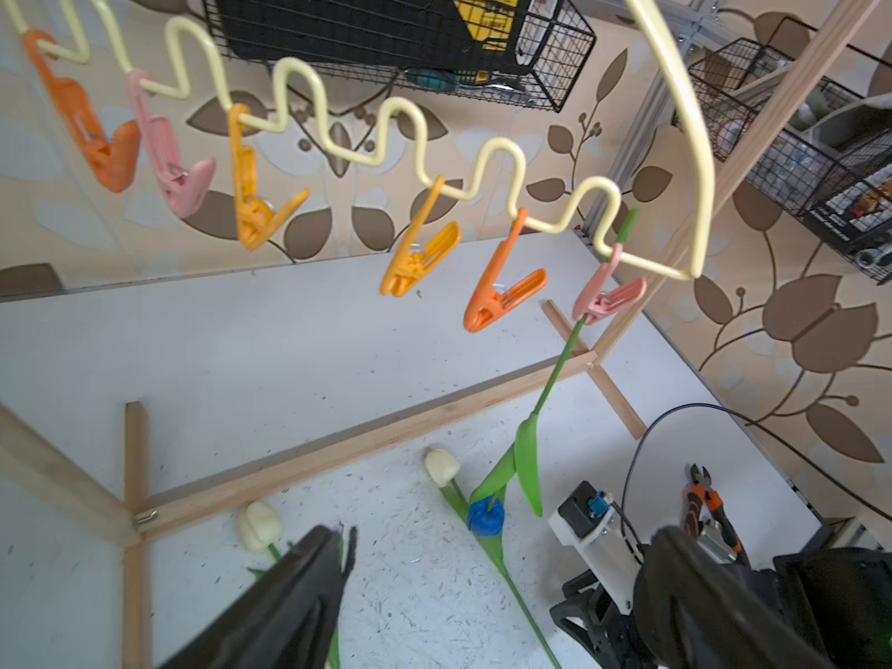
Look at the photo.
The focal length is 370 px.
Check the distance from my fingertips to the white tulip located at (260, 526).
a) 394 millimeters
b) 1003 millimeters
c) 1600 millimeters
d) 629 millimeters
a
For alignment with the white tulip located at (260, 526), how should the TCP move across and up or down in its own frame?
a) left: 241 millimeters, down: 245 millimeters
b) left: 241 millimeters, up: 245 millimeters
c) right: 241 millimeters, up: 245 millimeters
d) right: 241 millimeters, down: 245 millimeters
a
